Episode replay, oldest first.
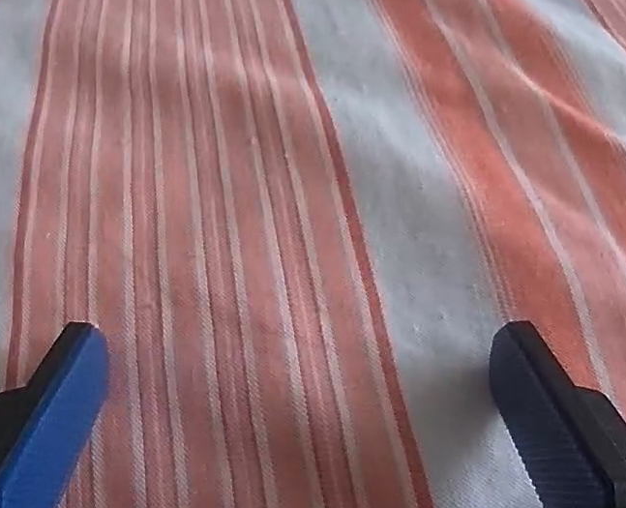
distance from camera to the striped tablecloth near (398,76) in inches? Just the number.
6.2
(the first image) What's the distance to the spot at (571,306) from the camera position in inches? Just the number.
4.8
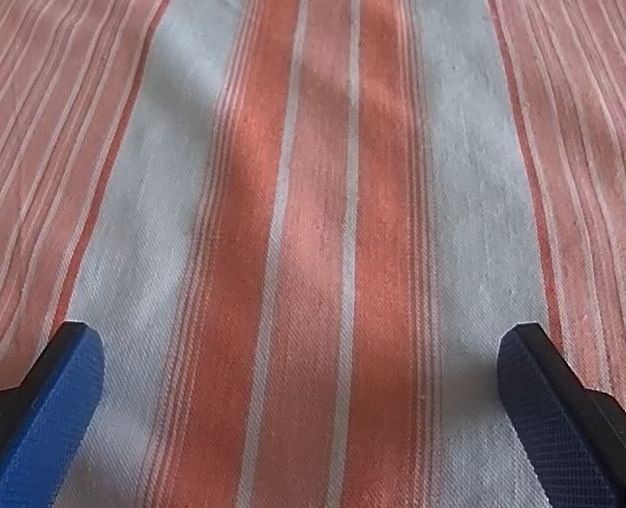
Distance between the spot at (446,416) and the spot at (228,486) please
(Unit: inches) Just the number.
1.7
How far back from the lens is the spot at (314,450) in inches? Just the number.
4.3
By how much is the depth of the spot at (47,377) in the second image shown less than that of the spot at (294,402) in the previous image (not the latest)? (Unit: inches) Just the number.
0.9
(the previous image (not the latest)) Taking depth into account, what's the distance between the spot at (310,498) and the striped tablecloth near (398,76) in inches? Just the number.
4.3
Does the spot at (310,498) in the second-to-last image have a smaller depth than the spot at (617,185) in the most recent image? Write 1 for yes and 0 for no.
1
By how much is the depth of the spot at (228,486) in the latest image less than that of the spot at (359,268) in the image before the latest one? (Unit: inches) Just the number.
0.9
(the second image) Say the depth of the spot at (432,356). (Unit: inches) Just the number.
4.6
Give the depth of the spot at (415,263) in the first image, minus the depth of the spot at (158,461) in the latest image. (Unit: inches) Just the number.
0.8
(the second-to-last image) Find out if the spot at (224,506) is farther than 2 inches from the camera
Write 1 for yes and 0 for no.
1
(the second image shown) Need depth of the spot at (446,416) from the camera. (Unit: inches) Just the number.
4.4
